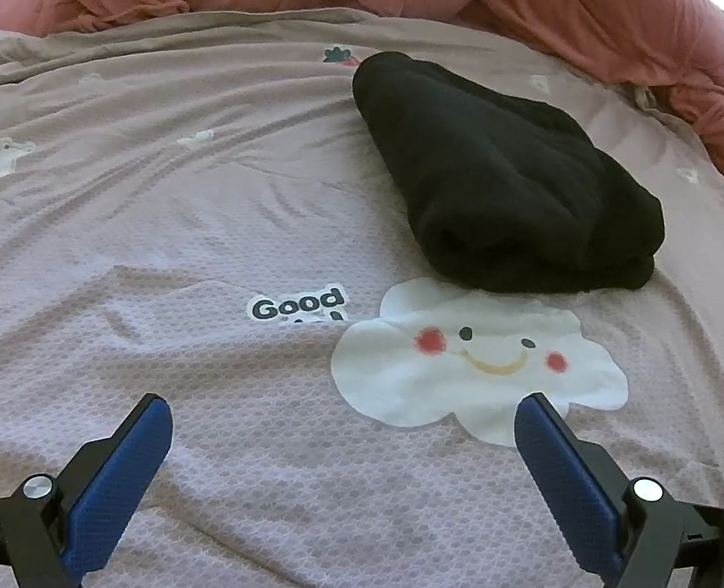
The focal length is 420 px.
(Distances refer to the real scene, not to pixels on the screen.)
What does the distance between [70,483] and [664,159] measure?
0.631 m

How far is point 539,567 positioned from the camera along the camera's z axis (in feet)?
0.418

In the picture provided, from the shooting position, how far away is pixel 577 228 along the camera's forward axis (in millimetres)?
219

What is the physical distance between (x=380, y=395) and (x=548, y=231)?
124 mm

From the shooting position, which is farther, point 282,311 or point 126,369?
point 282,311

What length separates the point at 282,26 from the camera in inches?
19.51

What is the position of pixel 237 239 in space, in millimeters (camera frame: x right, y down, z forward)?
(-74, -32, 242)

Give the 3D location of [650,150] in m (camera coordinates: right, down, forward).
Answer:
(0.386, -0.187, 0.446)

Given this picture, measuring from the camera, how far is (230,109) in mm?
356

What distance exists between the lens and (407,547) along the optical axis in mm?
132

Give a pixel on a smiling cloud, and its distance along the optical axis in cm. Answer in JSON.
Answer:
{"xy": [471, 359], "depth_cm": 19.5}

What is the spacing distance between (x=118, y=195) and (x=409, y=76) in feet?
0.775

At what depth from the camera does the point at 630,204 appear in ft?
0.782

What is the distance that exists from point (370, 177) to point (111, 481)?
272mm

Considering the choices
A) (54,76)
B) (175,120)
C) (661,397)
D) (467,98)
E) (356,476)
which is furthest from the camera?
(54,76)

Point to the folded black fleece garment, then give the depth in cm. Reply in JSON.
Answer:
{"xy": [506, 189], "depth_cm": 21.0}

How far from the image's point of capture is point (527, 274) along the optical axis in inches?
8.96

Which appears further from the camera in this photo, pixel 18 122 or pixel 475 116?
pixel 18 122

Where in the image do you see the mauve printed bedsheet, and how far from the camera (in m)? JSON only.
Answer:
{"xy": [80, 230], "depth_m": 0.231}

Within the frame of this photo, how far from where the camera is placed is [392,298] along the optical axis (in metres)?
0.216
